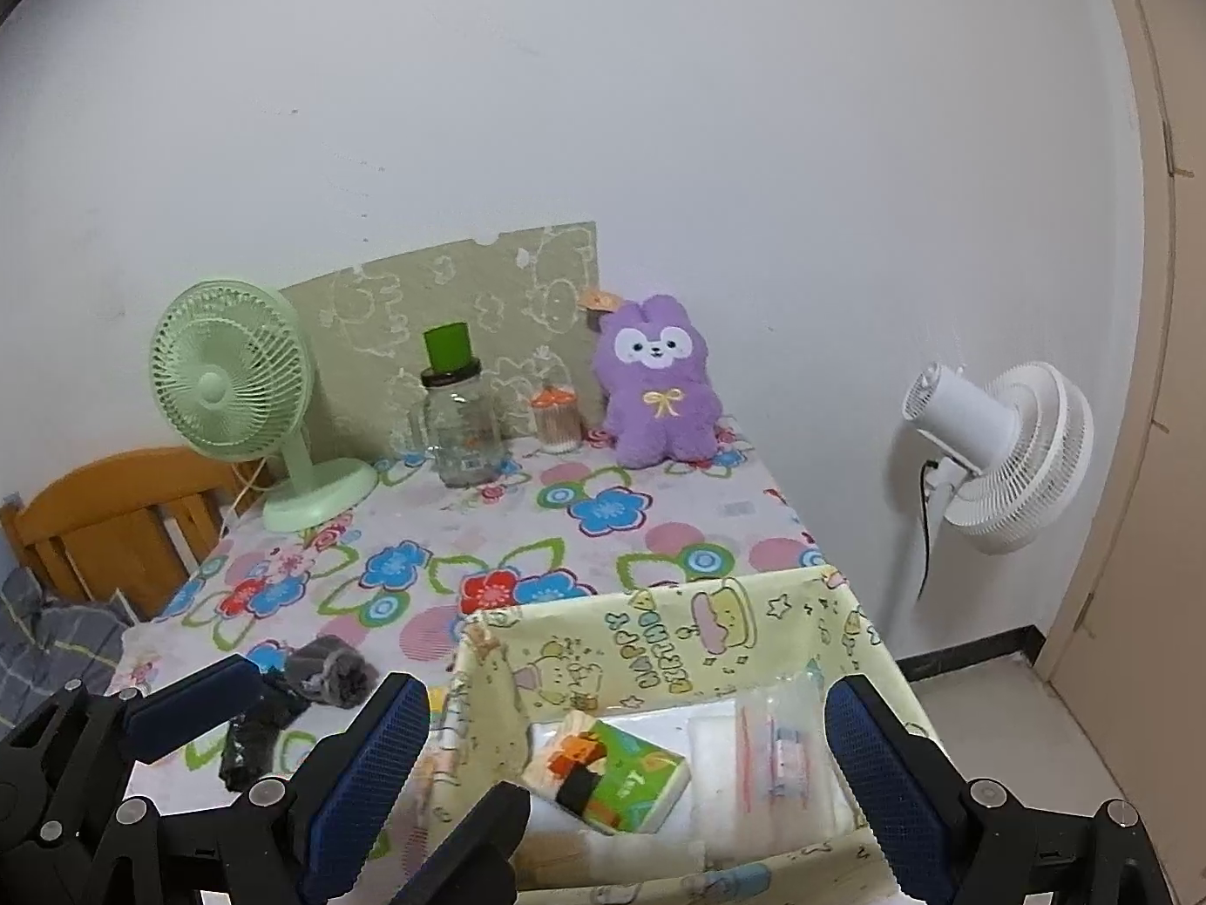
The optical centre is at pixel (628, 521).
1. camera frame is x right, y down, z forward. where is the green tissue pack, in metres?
(-0.008, 0.118, 0.246)
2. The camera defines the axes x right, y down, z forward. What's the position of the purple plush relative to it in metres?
(0.040, -0.158, 0.581)
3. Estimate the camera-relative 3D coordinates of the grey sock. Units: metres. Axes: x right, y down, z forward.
(-0.201, 0.093, 0.319)
